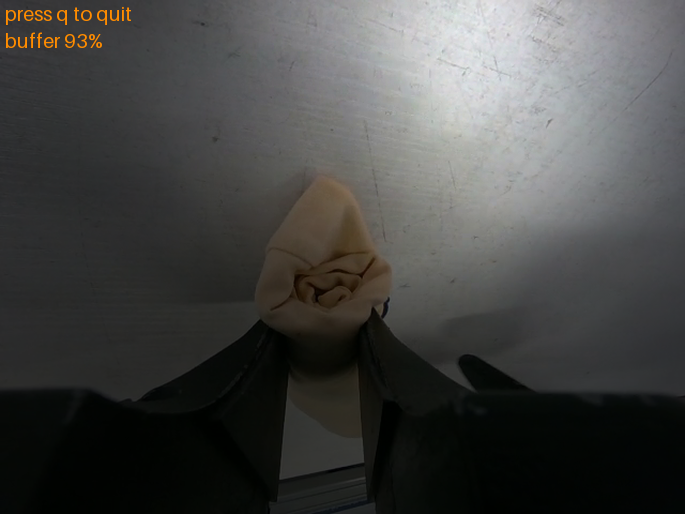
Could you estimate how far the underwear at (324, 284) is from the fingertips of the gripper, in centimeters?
1.8 cm
